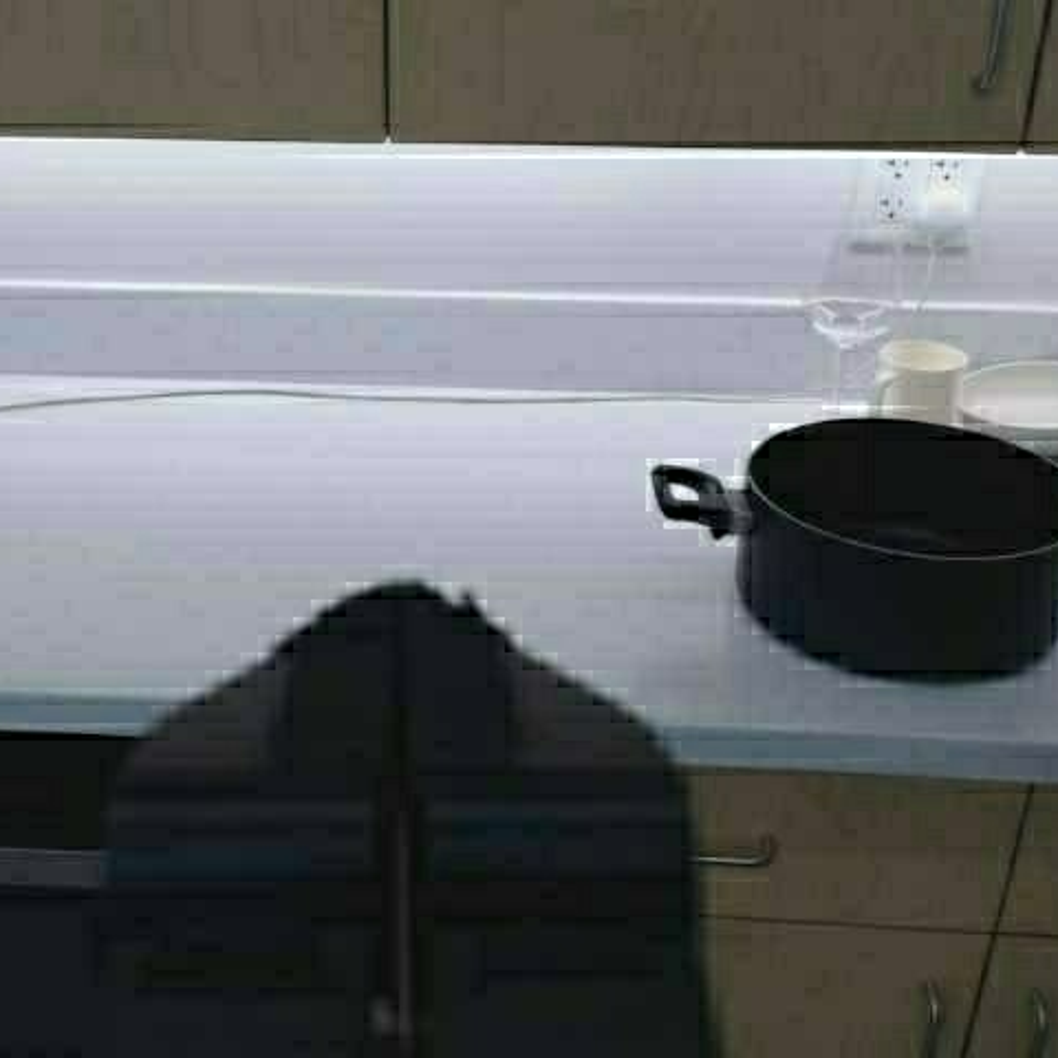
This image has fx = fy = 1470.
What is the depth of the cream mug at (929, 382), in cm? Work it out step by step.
Real span ≈ 6.8 cm
Opposite edges: (878, 374), (959, 387)
Span in the image = sqrt((959 - 878)^2 + (387 - 374)^2) = 82 px
Depth = focal length * real span / span in the image = 1470 * 6.8 / 82 = 121.9 cm
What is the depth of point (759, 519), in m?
1.004
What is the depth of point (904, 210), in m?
1.325
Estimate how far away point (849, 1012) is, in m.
1.070
